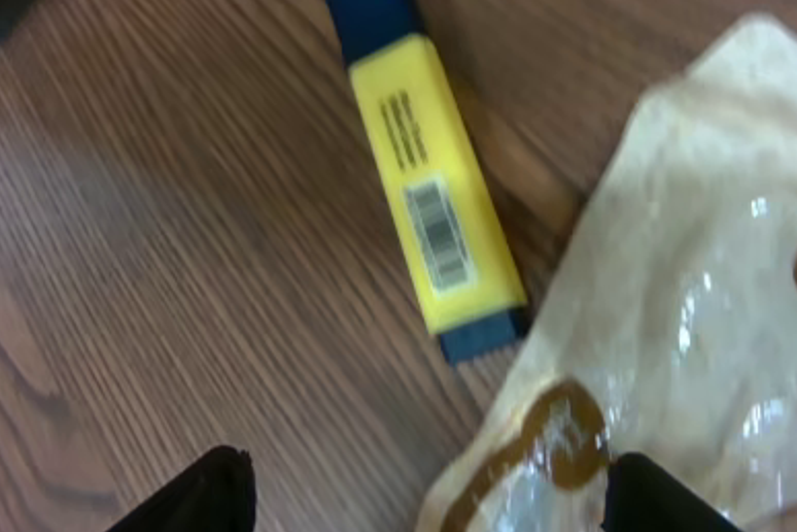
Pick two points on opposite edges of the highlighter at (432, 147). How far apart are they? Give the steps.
Physical span ≈ 2.4 cm
Edges: (378, 167), (467, 135)
Apparent span = sqrt((467 - 378)^2 + (167 - 135)^2) = 95 px
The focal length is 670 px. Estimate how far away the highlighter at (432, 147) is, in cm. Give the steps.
Distance from the camera = focal length * physical span / apparent span = 670 * 2.4 / 95 = 16.9 cm
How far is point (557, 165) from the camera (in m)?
0.173
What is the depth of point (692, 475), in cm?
12.8
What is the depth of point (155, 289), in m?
0.212
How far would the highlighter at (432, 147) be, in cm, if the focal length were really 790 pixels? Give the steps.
Distance from the camera = focal length * physical span / apparent span = 790 * 2.4 / 95 = 20.0 cm
